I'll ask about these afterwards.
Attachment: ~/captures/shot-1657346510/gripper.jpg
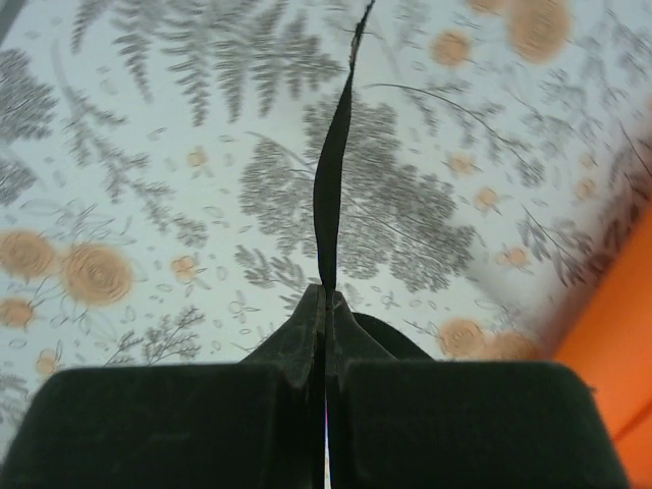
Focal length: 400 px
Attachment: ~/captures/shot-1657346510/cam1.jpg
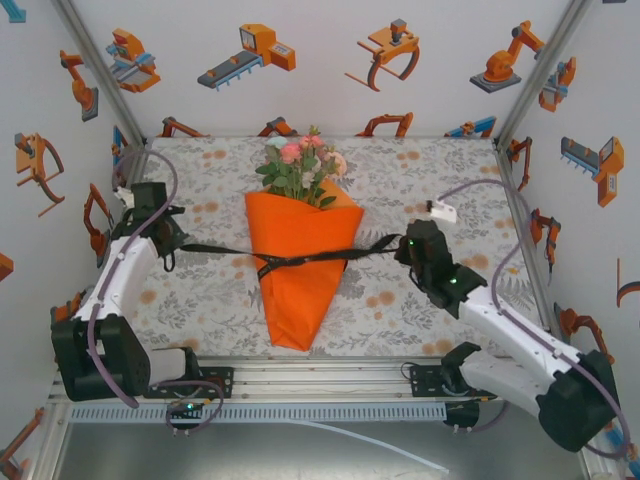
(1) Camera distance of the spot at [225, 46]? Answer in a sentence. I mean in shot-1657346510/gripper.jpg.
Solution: It's about 8.7 in away.
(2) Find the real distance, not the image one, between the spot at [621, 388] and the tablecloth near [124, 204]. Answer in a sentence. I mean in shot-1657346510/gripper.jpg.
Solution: It's about 12.4 in.
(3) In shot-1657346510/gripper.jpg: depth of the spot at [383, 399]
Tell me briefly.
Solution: Depth: 1.3 in.
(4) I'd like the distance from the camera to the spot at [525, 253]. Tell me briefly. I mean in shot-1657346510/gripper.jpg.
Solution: 10.6 in from the camera.
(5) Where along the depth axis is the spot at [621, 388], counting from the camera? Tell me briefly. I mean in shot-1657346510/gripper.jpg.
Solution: Approximately 9.3 in.
